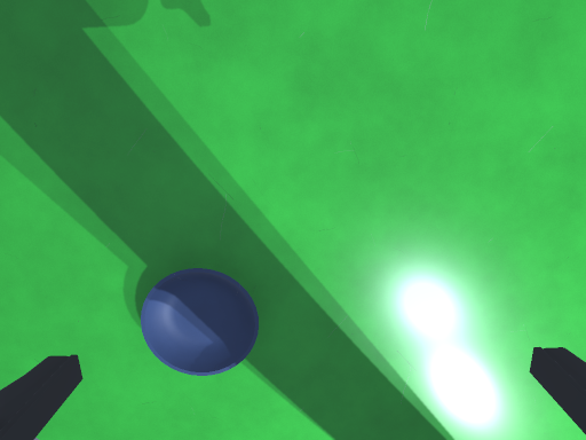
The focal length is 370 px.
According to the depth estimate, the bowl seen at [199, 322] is thirty-one centimetres from the camera.
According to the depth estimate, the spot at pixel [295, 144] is twenty-eight centimetres from the camera.
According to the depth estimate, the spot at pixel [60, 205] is twenty-nine centimetres from the camera.
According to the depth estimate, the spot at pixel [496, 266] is thirty-one centimetres from the camera.
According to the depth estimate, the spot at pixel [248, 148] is twenty-eight centimetres from the camera.
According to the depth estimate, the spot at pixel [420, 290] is thirty-one centimetres from the camera.
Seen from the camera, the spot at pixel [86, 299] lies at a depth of thirty-one centimetres.
